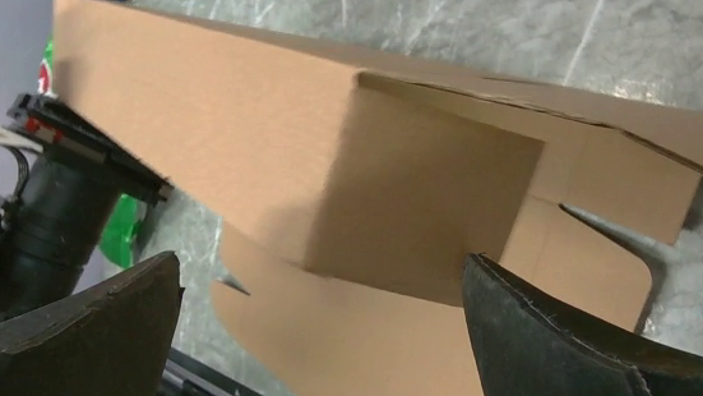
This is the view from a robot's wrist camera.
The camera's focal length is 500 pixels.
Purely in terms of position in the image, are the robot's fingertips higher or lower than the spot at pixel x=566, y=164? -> lower
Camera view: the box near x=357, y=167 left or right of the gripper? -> right
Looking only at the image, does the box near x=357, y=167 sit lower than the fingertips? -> no
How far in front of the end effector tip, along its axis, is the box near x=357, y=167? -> 1.1 centimeters
